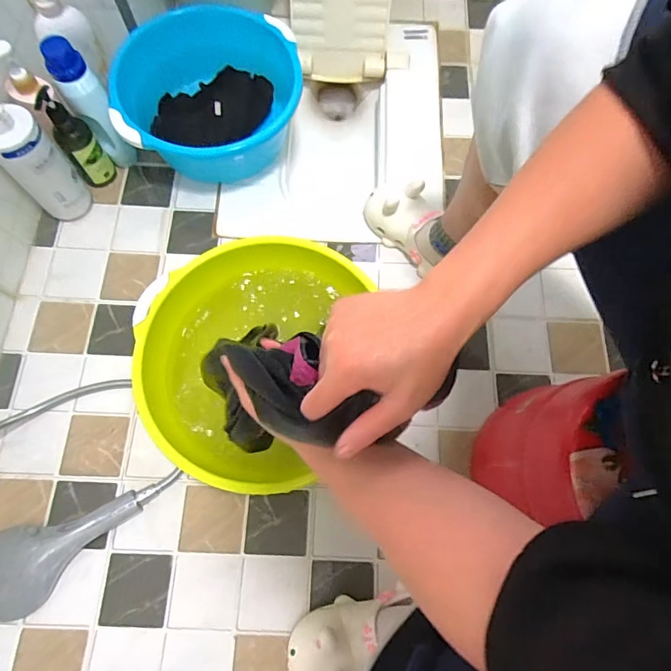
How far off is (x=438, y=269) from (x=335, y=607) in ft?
1.739

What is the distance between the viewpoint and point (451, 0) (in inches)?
40.89

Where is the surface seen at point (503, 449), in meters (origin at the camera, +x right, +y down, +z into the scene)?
(0.234, 0.158, 0.614)

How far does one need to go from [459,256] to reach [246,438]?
0.305 m

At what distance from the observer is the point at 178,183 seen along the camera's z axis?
880 mm

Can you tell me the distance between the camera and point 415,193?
2.591 ft

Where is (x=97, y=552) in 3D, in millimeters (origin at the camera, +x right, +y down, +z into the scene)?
(-350, 321, 651)

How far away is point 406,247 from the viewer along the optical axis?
2.634 ft

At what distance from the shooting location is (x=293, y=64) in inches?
32.78

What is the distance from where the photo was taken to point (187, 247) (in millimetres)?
827

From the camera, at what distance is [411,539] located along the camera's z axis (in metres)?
0.276

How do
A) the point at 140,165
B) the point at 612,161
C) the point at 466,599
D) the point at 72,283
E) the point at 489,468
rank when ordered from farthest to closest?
the point at 140,165 → the point at 72,283 → the point at 489,468 → the point at 612,161 → the point at 466,599

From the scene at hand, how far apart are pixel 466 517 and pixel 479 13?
1.164 m

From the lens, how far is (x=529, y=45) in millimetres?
397

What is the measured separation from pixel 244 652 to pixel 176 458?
1.000 feet

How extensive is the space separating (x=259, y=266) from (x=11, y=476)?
19.90 inches

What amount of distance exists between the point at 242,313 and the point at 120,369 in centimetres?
24.1

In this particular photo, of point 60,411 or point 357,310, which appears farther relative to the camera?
point 60,411

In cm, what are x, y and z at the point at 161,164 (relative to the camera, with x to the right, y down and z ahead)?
(-35.4, -34.8, 89.6)

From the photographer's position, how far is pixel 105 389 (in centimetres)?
73.5

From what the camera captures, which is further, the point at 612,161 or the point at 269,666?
the point at 269,666

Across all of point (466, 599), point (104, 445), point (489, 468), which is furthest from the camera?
point (104, 445)

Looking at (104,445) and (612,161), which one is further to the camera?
(104,445)
